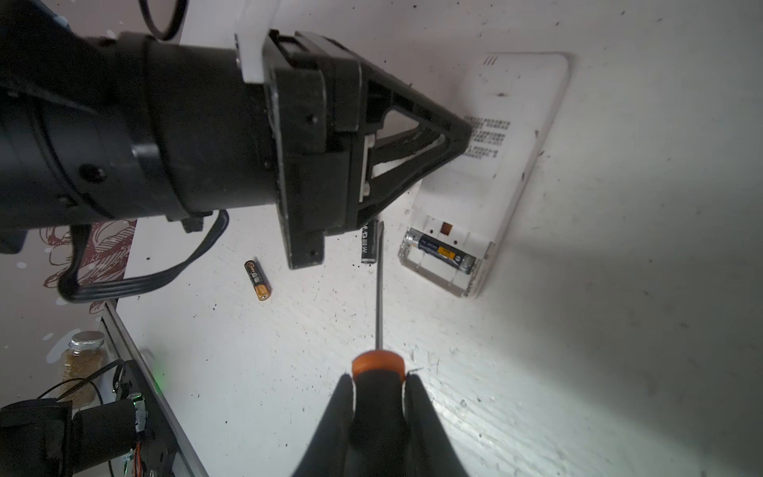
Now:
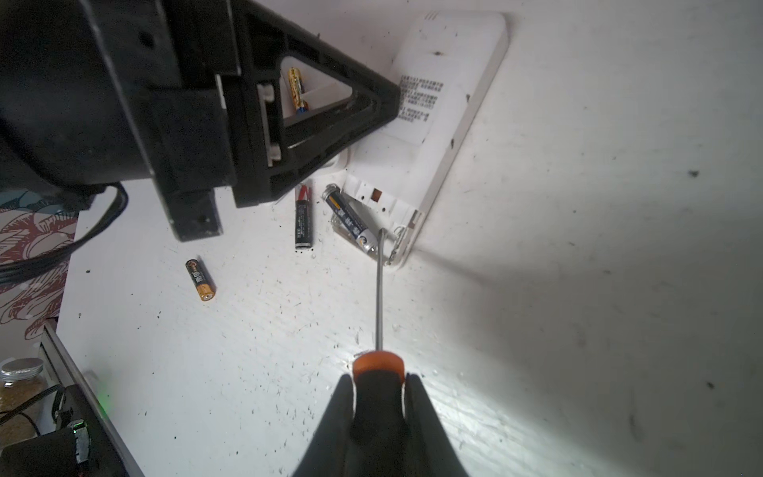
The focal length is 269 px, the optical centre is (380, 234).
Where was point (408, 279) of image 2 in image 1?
[468, 306]
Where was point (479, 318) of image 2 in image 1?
[541, 352]
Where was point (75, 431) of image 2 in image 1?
[135, 402]
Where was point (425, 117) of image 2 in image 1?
[494, 154]
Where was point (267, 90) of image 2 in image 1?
[370, 138]
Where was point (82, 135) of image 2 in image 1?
[223, 175]
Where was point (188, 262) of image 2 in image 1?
[247, 263]
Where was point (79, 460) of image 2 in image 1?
[137, 430]
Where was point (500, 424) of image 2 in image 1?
[558, 458]
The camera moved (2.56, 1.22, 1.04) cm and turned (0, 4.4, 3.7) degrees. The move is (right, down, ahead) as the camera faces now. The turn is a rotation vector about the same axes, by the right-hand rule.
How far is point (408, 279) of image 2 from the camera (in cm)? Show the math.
Same point in image 1: (468, 306)
Lens distortion: small
Corrected for the turn = (468, 306) rotated by (0, -4.4, -3.7) degrees = (450, 299)
Parallax in x = 450 - 408 = 42 px
Pixels from centre = 450 - 380 = 70 px
Depth = (focal length * move right - pixels from centre * move ahead) / parallax = (269 * 2.56 - 70 * 1.04) / 42 = (688.64 - 72.8) / 42 = 615.84 / 42 = 14.7 cm
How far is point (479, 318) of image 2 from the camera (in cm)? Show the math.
Same point in image 1: (541, 352)
Lens distortion: small
Corrected for the turn = (541, 352) rotated by (0, -4.4, -3.7) degrees = (521, 337)
Parallax in x = 521 - 479 = 42 px
Pixels from centre = 521 - 380 = 141 px
Depth = (focal length * move right - pixels from centre * move ahead) / parallax = (269 * 2.56 - 141 * 1.04) / 42 = (688.64 - 146.64) / 42 = 542 / 42 = 12.9 cm
